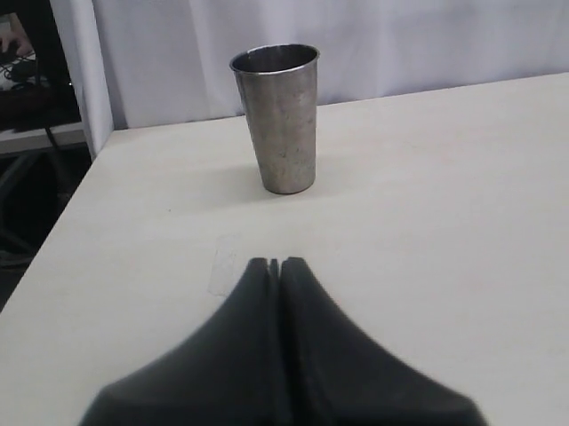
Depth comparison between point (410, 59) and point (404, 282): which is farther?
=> Point (410, 59)
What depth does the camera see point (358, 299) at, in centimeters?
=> 34.4 cm
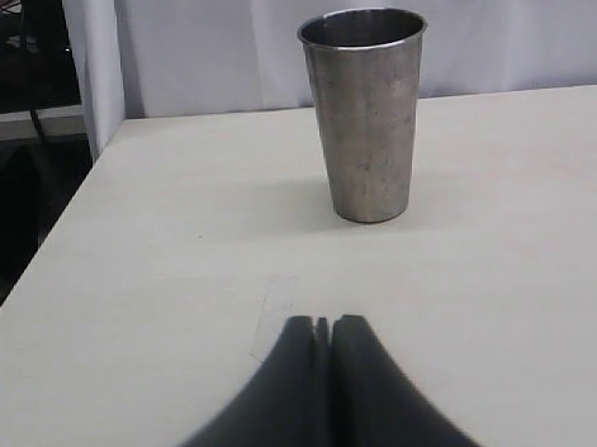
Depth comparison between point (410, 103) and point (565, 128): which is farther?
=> Point (565, 128)
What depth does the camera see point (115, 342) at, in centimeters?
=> 40.0 cm
